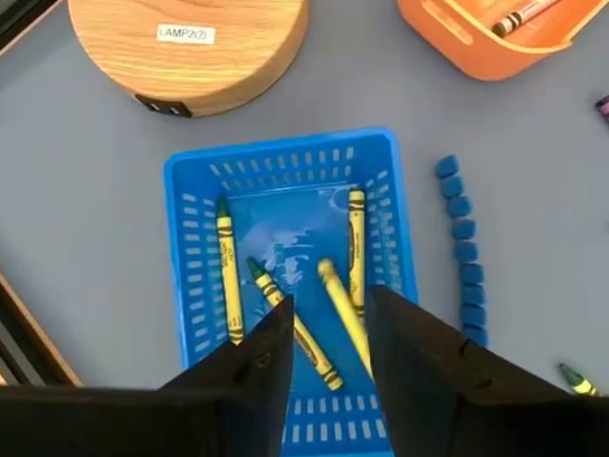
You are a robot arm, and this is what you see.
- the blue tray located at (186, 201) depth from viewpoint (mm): 212
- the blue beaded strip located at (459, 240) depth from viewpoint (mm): 250
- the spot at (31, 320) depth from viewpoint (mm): 258
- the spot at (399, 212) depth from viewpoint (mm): 195
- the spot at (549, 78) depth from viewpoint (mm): 254
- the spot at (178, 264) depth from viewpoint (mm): 198
